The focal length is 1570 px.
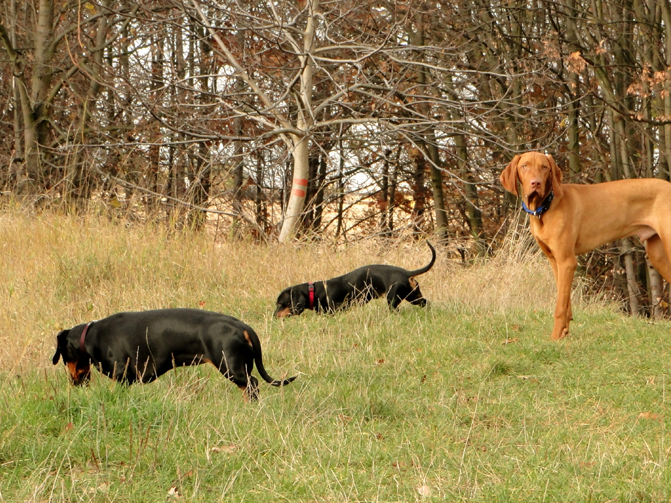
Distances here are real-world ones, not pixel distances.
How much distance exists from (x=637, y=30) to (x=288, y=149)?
9.69 m

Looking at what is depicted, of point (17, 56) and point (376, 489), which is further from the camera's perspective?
point (17, 56)

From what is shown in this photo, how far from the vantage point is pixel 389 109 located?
3108 cm

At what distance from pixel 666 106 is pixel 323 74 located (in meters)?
8.37

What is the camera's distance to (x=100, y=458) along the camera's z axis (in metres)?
7.27

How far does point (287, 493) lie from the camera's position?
266 inches

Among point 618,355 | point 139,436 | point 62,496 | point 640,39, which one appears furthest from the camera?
point 640,39

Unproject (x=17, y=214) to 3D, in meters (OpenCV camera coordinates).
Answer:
(-4.47, -0.52, 22.12)

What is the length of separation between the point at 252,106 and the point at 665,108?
271 inches

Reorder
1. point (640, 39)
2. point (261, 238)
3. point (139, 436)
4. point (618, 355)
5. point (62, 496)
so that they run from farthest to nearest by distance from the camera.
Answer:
1. point (640, 39)
2. point (261, 238)
3. point (618, 355)
4. point (139, 436)
5. point (62, 496)

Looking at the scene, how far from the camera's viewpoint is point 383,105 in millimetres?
26943

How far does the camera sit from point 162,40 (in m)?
32.1

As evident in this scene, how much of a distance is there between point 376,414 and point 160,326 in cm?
142

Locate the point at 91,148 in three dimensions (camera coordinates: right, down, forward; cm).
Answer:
(-510, -214, 3281)

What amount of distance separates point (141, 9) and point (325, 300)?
920cm

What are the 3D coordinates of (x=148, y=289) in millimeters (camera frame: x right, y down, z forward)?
(-2031, 419, 17113)

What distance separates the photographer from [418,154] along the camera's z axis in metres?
39.2

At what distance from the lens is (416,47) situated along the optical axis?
19.6 metres

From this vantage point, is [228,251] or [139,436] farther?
[228,251]

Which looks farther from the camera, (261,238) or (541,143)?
(541,143)

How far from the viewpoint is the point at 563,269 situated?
43.8ft

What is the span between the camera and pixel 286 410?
361 inches

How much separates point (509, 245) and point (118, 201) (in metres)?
6.81
